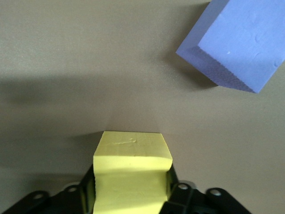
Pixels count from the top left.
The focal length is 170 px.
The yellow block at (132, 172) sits 3.1 centimetres from the gripper's fingertips.
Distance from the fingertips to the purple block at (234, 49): 13.2 centimetres.
